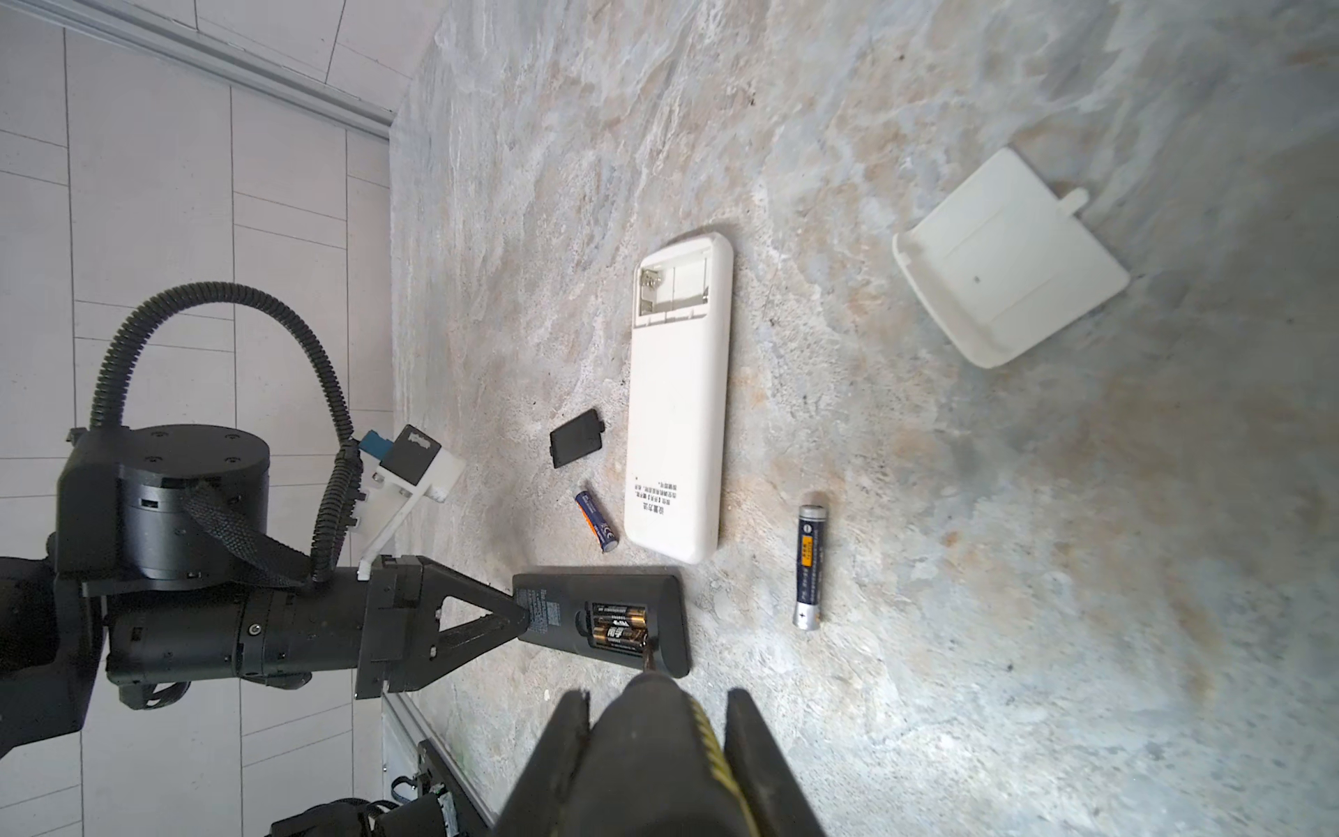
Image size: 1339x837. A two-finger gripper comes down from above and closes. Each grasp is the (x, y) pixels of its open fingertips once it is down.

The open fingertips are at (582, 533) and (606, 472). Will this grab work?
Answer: Yes

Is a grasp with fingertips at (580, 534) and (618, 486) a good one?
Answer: Yes

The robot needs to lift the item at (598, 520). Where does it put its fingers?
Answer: [[580, 538], [623, 490]]

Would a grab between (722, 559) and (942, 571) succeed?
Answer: No

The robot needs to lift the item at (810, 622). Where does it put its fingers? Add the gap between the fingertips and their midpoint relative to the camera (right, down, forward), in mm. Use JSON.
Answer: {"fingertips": [[782, 555], [856, 575]], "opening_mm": 30, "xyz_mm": [64, 40, 175]}

